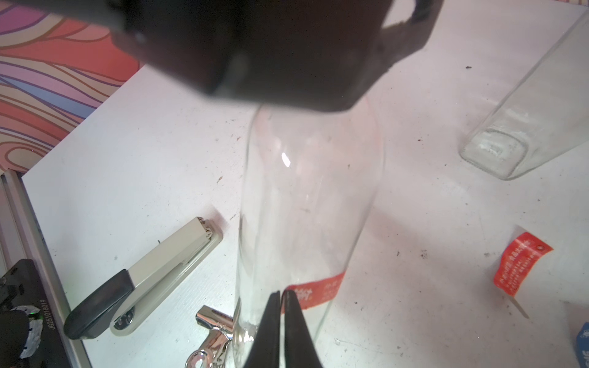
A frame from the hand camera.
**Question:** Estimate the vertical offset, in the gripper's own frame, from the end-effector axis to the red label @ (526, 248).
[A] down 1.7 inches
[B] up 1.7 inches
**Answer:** A

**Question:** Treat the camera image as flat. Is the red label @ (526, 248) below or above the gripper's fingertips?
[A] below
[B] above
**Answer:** B

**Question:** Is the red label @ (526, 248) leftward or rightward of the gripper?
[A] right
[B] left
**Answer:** A

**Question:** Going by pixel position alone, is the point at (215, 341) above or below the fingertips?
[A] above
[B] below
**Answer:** B

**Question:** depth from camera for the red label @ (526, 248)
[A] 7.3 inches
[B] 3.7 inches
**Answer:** A

